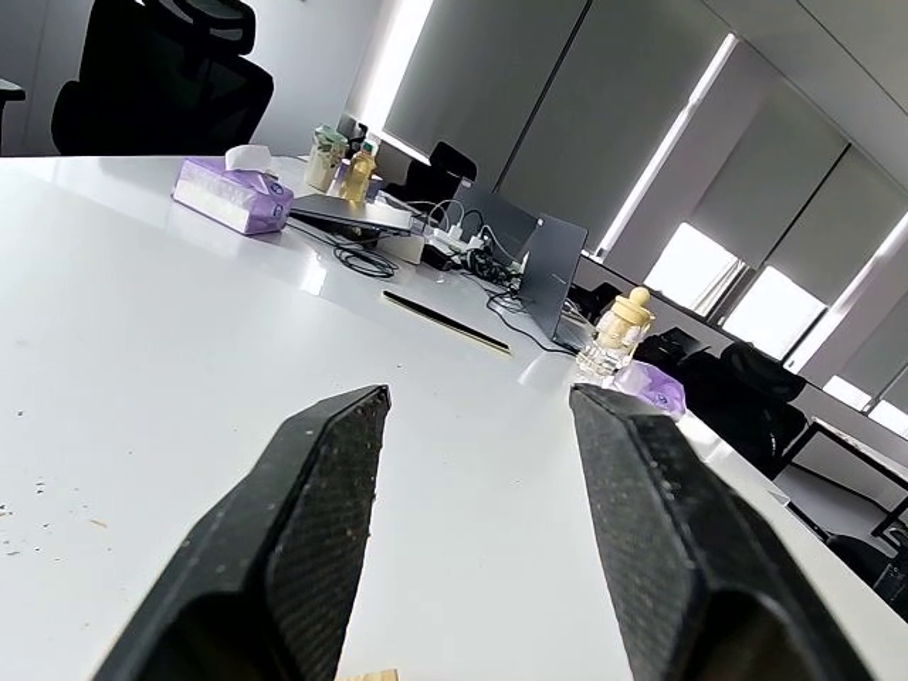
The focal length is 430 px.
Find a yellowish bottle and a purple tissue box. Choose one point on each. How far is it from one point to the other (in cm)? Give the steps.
Yellowish bottle: at (355, 187), depth ≈ 108.6 cm
Purple tissue box: at (244, 199), depth ≈ 53.6 cm
Offset in the image plane ≈ 24.6 cm
Depth offset = 108.6 − 53.6 = 55.0 cm
Distance = √(offset in the image plane² + depth offset²) = √(24.6² + 55.0²) = 60.3 cm
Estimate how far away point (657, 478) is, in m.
0.062
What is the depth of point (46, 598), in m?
0.140
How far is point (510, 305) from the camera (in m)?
1.037
